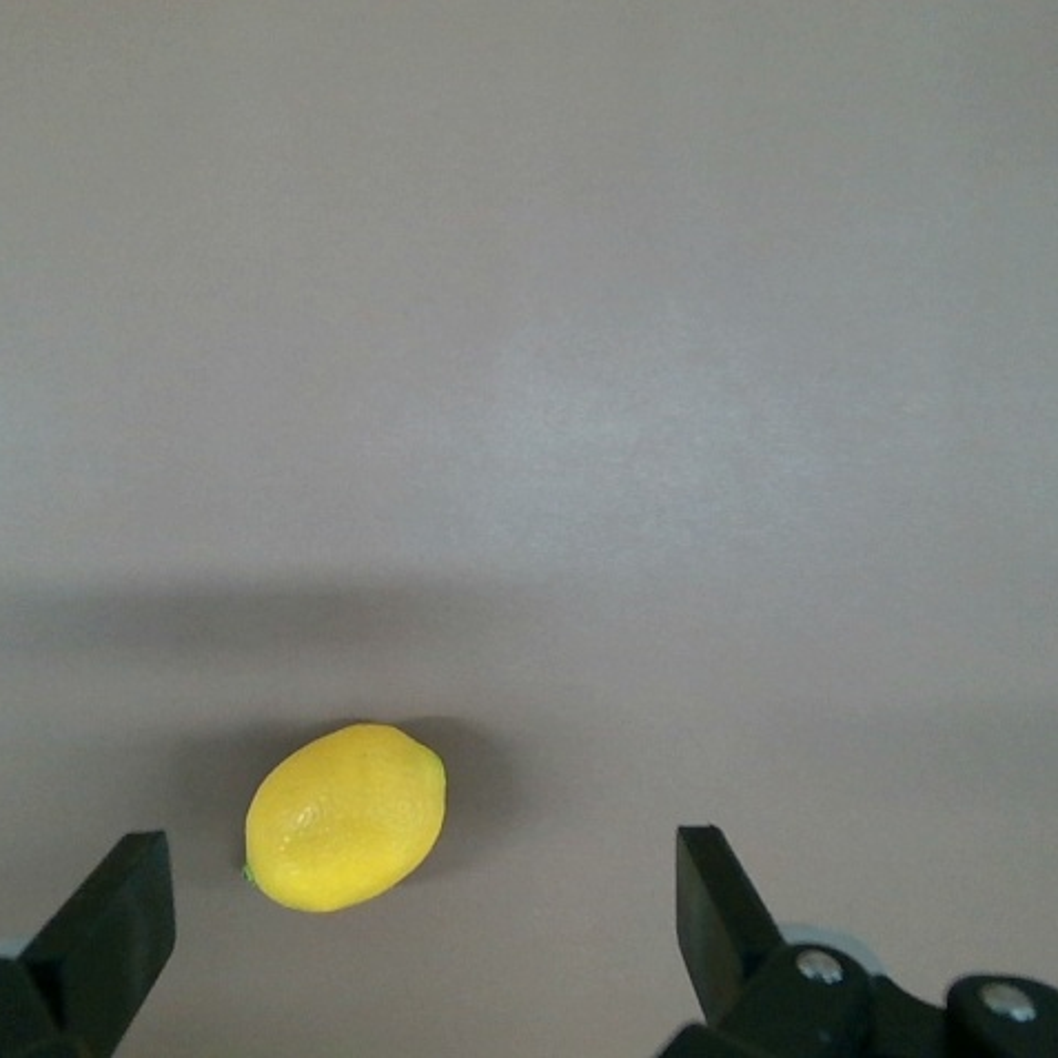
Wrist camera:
Measured across, the lemon near (344,817) comes to 81 mm.
The photo places the lemon near (344,817) at a depth of 321 mm.
